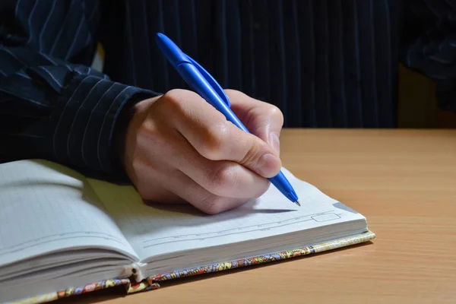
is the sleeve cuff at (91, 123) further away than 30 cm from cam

Yes.

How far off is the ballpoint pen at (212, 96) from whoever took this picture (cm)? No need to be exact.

42 cm.

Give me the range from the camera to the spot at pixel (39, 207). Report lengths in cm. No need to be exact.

39 cm.

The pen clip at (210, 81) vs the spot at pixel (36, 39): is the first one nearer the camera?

Yes.

